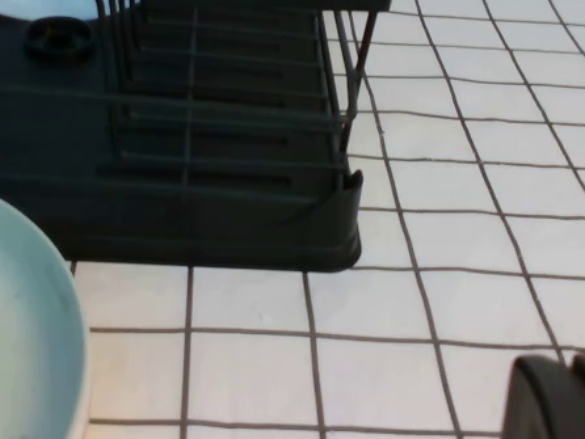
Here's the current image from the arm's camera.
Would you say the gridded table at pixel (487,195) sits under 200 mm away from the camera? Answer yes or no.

no

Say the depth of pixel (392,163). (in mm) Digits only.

420

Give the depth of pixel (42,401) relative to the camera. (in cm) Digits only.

25.6

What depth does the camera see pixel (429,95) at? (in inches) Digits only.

18.7

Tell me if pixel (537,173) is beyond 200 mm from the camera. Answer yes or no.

yes

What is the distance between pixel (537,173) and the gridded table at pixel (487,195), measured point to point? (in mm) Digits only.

39

